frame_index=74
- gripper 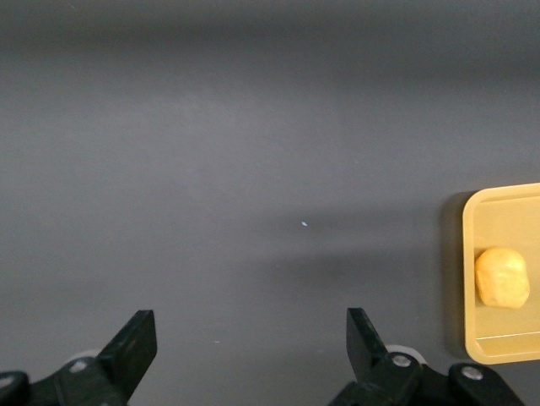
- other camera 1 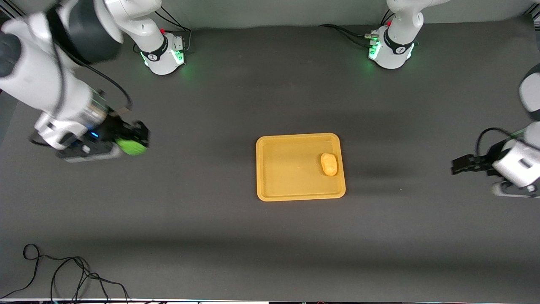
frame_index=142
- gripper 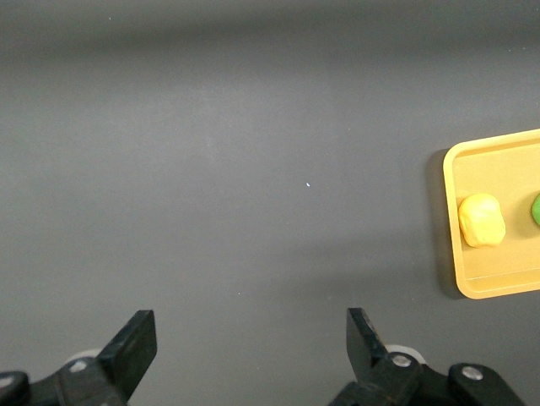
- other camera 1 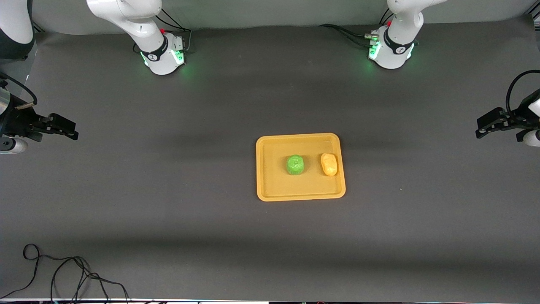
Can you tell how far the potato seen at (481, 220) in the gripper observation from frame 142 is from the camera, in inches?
20.0 inches
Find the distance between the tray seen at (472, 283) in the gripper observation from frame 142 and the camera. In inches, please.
21.9 inches
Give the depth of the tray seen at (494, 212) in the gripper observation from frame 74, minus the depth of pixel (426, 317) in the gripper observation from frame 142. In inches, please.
-4.0 inches
